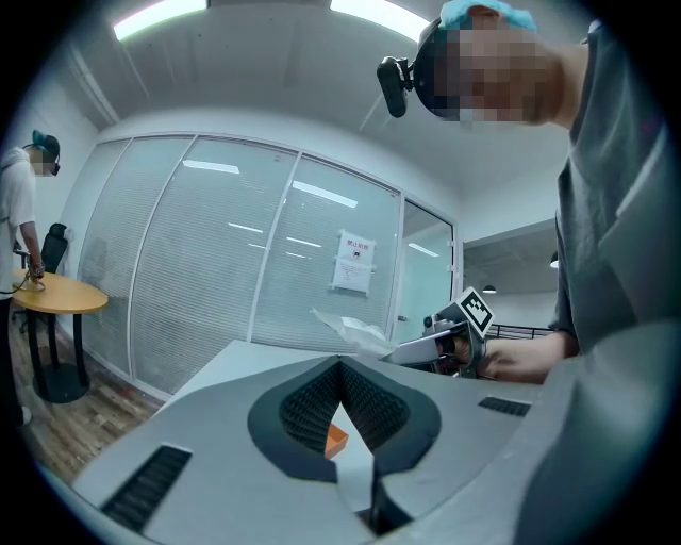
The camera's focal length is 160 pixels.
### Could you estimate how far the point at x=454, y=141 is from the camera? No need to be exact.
~156 cm

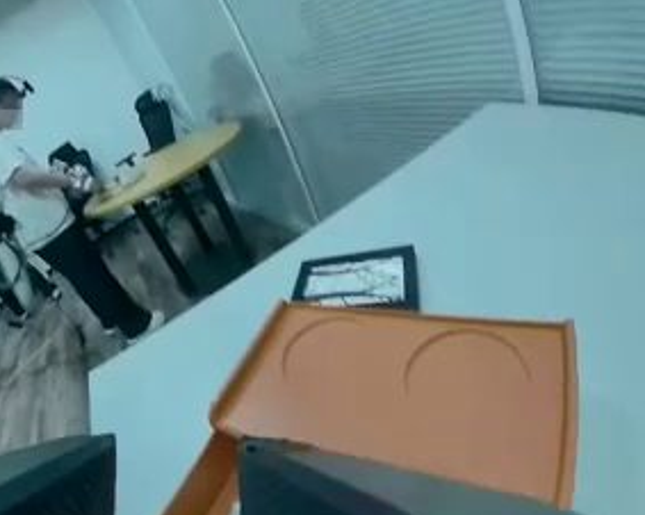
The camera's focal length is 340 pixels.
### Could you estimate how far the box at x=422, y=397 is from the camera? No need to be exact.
~23 cm

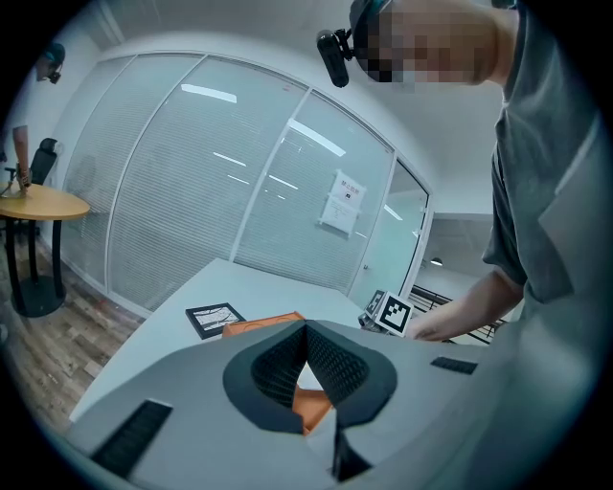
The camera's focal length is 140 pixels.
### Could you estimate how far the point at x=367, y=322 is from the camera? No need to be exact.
~26 cm

